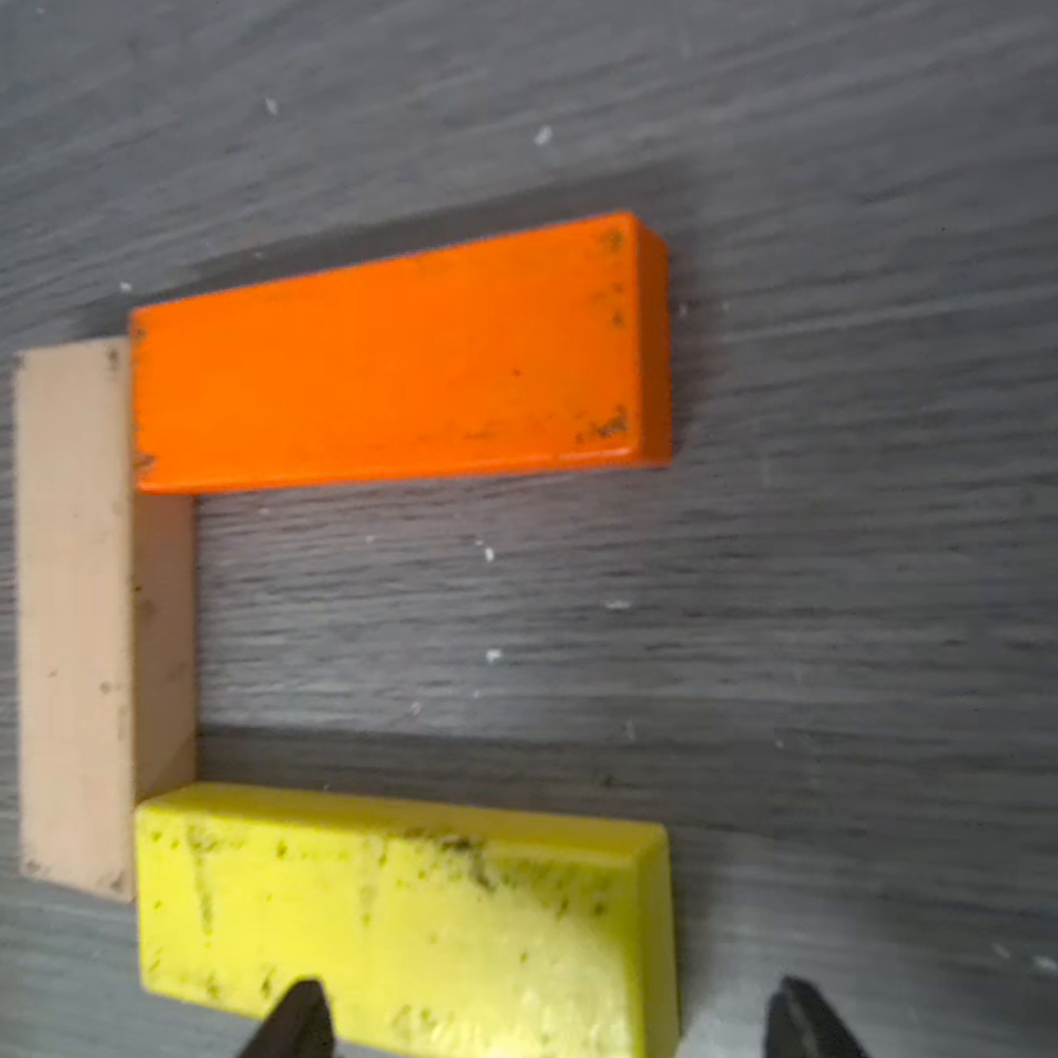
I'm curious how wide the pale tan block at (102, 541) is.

33 mm.

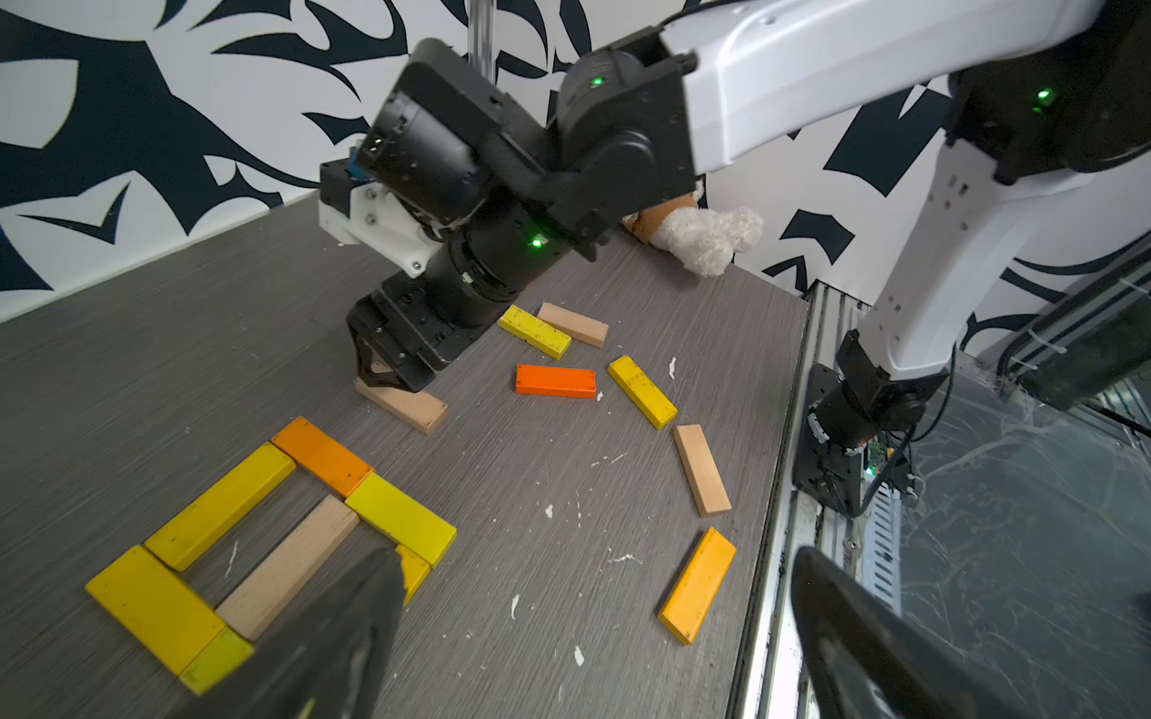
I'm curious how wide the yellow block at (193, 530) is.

34 mm.

